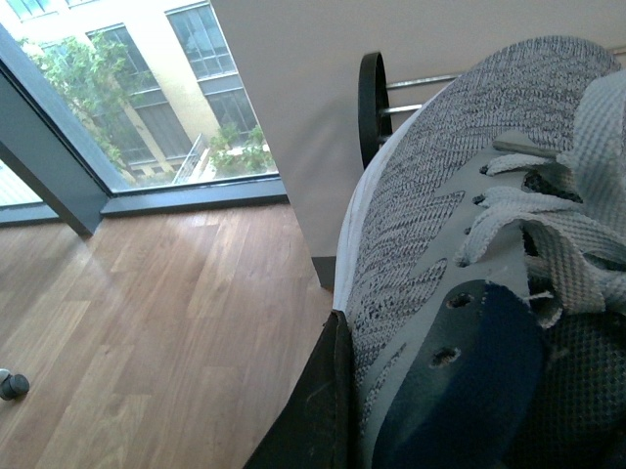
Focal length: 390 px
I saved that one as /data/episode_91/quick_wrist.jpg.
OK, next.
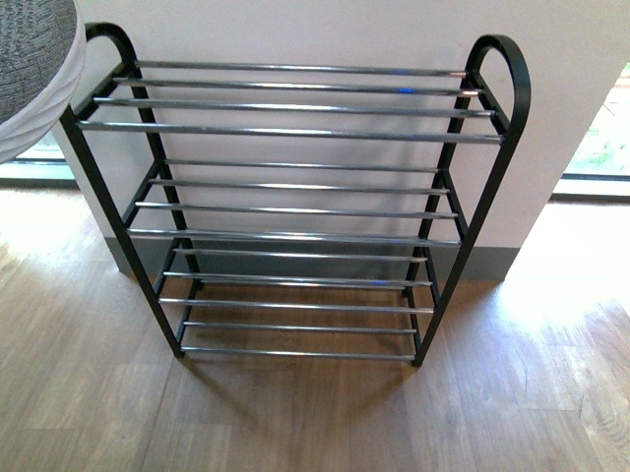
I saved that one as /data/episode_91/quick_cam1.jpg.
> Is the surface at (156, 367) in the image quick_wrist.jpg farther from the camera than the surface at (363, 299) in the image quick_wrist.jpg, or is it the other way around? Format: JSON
{"result": "surface at (156, 367) in the image quick_wrist.jpg"}
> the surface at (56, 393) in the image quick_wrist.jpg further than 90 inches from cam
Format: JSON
{"result": false}
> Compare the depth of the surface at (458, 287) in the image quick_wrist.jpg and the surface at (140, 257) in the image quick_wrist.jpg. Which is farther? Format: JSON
{"result": "surface at (140, 257) in the image quick_wrist.jpg"}
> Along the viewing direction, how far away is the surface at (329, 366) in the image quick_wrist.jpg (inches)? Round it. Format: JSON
{"result_in": 3}
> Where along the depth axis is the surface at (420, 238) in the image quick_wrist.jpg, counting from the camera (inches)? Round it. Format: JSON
{"result_in": 4}
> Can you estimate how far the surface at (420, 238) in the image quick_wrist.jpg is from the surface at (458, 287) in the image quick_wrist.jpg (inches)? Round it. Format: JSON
{"result_in": 1}
